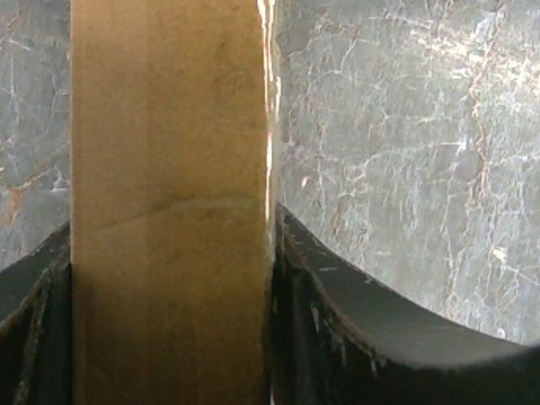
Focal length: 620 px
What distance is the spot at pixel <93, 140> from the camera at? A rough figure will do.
I'd estimate 10 cm.

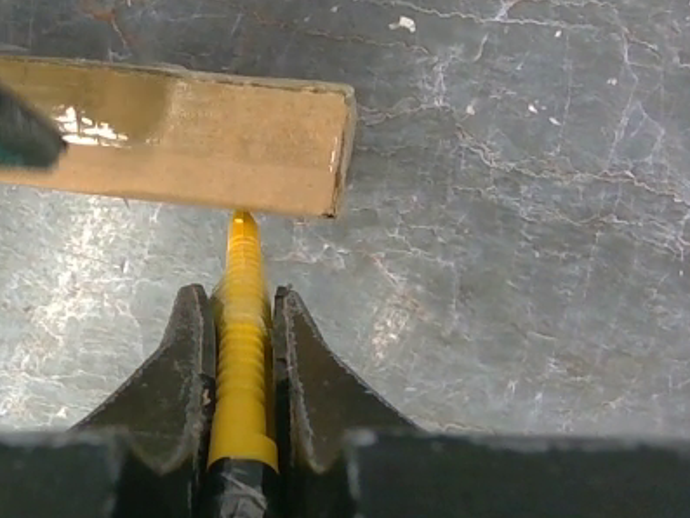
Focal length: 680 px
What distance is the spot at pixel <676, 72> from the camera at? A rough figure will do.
I'd estimate 30 cm.

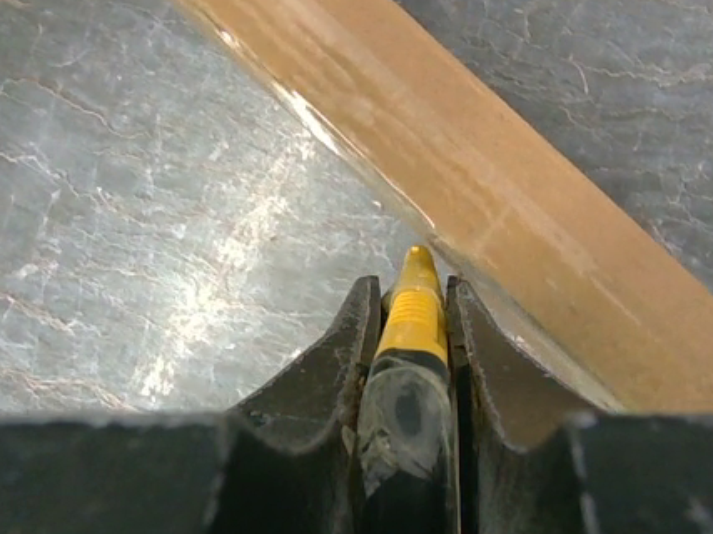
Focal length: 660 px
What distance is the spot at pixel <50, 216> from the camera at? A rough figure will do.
I'd estimate 30 cm.

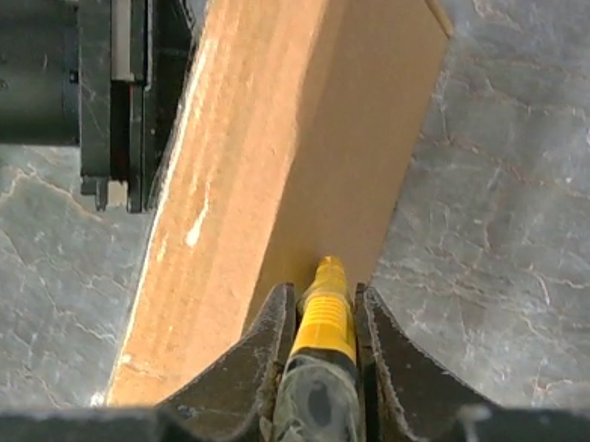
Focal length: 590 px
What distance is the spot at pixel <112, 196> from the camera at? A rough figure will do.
I'd estimate 21 cm.

